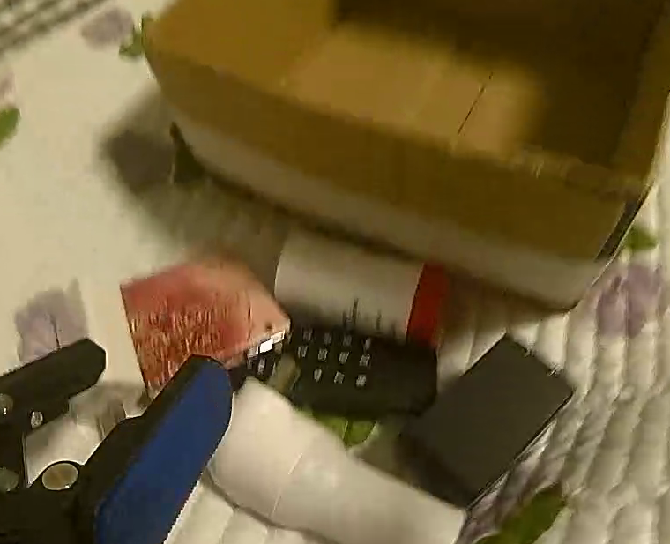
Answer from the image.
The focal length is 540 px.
### In three-dimensional space, how far apart are the spot at [123, 356] and the spot at [638, 175]? (in millimetres)
231 millimetres

### In three-dimensional space, how far apart are the spot at [472, 118] and the spot at [495, 297]? (in millimetres)
111 millimetres

### In three-dimensional space, how far apart are the spot at [624, 333] and the spot at [227, 238]? (in millimetres)
206 millimetres

